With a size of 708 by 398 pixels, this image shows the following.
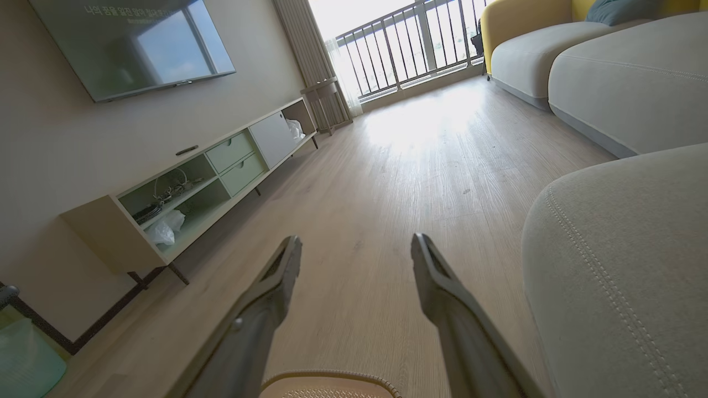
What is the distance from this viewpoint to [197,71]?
5.976 ft

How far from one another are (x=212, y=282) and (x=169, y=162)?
0.675 m

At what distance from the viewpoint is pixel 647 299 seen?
0.223 meters

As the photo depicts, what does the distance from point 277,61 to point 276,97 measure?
442mm

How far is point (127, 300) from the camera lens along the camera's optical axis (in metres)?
1.329

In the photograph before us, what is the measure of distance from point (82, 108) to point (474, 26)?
3.445m

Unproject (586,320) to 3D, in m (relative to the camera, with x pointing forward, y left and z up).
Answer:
(0.275, -0.239, -0.125)

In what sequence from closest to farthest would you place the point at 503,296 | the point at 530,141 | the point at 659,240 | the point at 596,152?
1. the point at 659,240
2. the point at 503,296
3. the point at 596,152
4. the point at 530,141

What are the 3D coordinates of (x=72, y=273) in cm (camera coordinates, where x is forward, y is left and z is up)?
(115.4, 122.5, -32.7)

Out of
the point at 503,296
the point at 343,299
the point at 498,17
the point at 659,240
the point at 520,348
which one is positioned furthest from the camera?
the point at 498,17

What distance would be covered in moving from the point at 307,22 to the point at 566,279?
3.403 meters

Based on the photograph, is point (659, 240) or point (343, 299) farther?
point (343, 299)

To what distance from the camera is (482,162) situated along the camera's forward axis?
125.8 cm

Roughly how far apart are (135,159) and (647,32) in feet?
7.471

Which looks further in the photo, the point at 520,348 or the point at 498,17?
the point at 498,17

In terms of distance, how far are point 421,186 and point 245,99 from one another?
1767mm

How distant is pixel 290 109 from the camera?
8.167 ft

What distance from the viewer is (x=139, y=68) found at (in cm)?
147.6

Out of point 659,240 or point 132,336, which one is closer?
point 659,240

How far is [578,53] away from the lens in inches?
40.57

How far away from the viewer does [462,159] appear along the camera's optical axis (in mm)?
1365

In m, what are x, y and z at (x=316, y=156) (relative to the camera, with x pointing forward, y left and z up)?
(2.468, 0.328, 0.379)

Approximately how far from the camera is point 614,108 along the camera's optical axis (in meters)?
0.838
